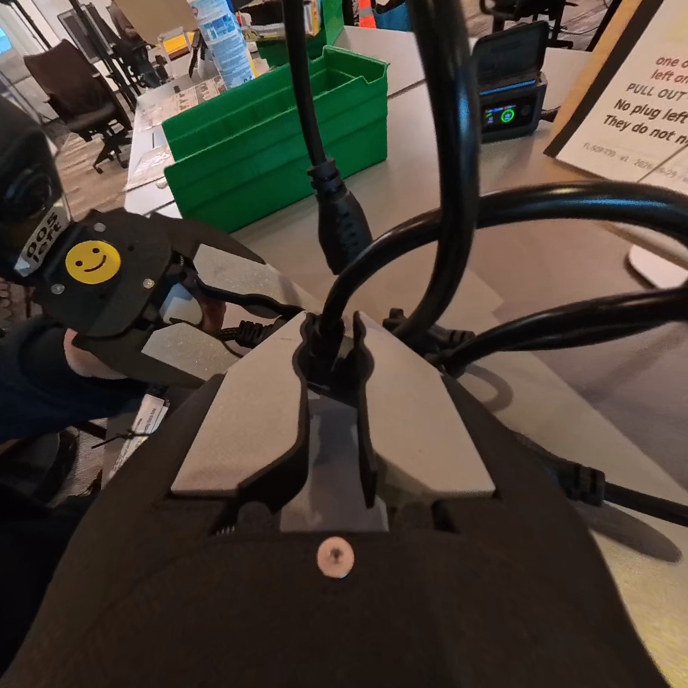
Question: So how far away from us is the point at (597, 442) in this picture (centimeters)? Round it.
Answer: I'd say 18 cm.

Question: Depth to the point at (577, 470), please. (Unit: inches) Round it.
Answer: It's 6 in away.

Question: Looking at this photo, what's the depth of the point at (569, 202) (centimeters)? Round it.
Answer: Looks like 7 cm.

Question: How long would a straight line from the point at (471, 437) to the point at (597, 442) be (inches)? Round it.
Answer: I'd say 6 in.

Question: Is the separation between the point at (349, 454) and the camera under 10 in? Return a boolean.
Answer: true

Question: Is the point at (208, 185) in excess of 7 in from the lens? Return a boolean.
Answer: true

